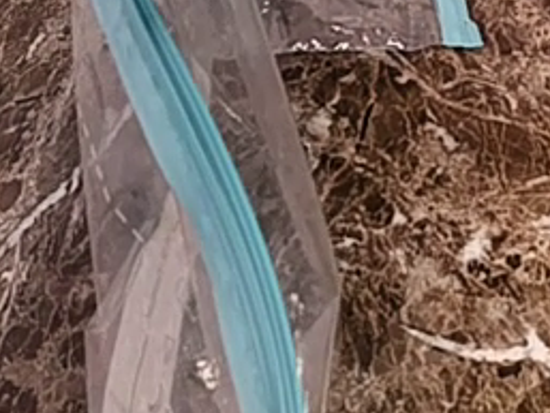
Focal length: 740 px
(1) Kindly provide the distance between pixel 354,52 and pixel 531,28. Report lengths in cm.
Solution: I'd say 7.6 cm.
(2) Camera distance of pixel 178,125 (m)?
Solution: Around 0.117 m.
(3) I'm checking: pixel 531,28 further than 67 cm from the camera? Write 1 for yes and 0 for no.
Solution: 0
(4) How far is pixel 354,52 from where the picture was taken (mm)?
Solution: Depth: 304 mm.
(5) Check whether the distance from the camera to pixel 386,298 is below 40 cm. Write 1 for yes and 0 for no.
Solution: 1
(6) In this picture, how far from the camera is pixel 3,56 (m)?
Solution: I'd say 0.354 m.
